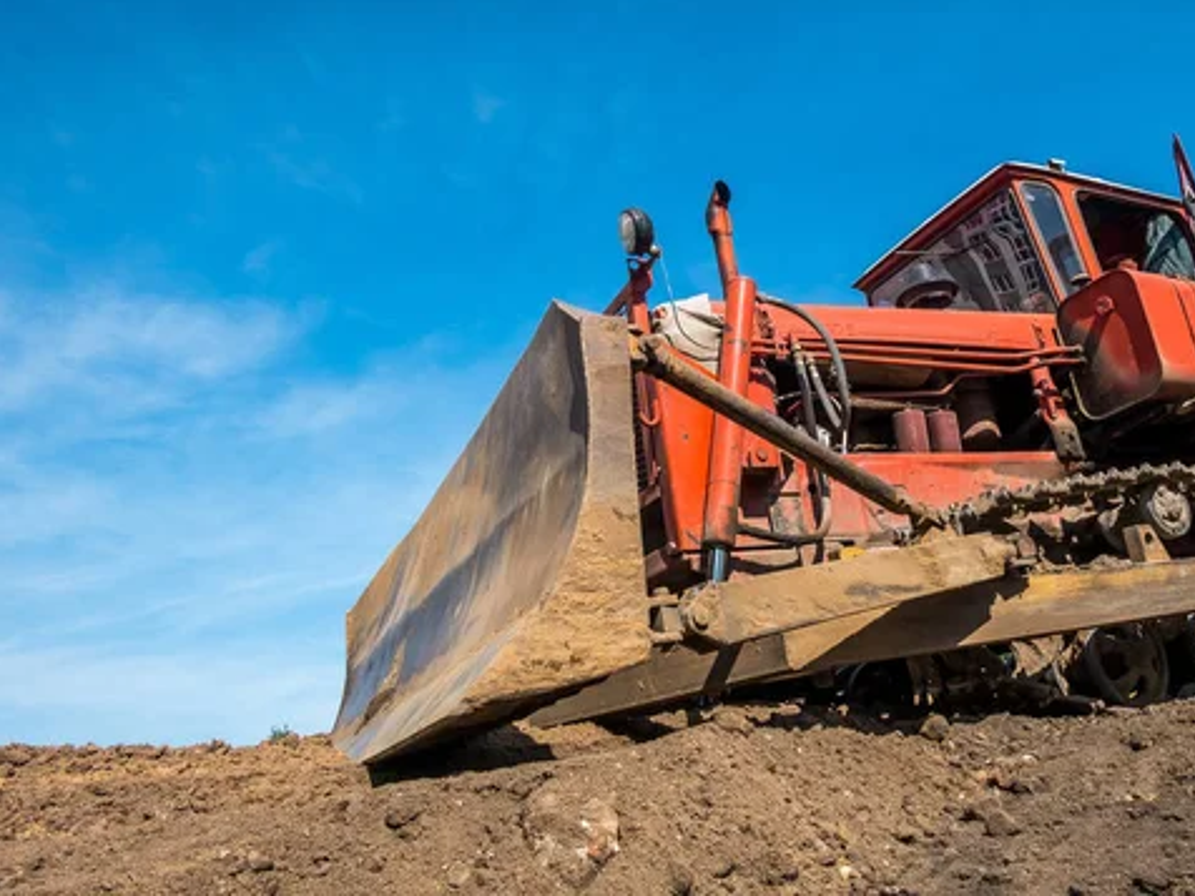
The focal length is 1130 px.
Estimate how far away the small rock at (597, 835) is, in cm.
288.4
